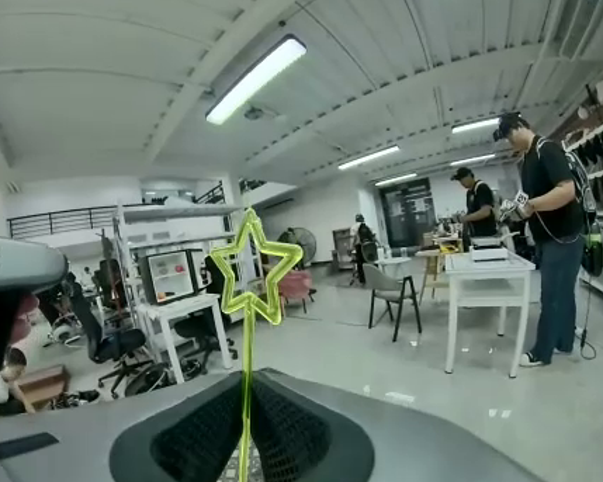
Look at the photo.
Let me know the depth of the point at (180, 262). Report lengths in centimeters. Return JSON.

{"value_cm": 175.0}

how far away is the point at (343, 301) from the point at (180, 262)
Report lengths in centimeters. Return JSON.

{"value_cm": 250.8}

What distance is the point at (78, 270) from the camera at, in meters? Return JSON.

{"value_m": 4.597}

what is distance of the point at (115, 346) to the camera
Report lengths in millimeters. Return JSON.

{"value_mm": 1221}

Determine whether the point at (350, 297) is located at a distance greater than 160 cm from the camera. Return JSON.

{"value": true}

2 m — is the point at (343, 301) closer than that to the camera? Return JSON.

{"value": false}

